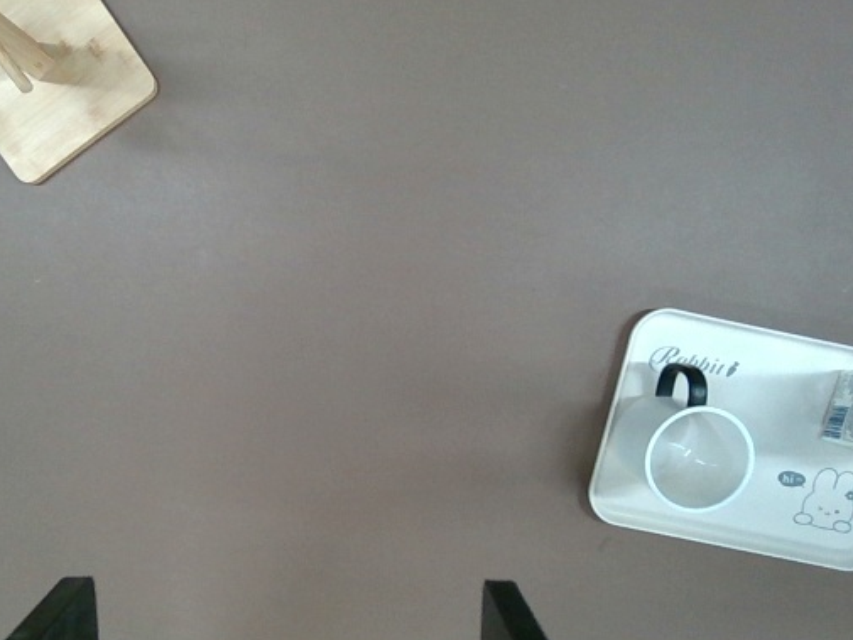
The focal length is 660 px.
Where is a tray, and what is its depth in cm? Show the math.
Position in the image: (772, 377)
Endpoints: (722, 546), (767, 330)
Size in the image = √((767 − 722)² + (546 − 330)²) = 221 px
Physical size ≈ 22.3 cm
Distance from the camera = focal length × physical size ÷ size in the image = 660 × 22.3 ÷ 221 = 66.6 cm
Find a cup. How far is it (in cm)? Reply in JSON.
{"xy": [693, 453], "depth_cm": 63.4}
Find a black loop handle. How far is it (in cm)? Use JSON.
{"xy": [698, 382], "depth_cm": 57.2}
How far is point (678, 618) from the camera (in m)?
0.676
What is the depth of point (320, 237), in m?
0.630
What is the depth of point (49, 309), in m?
0.642
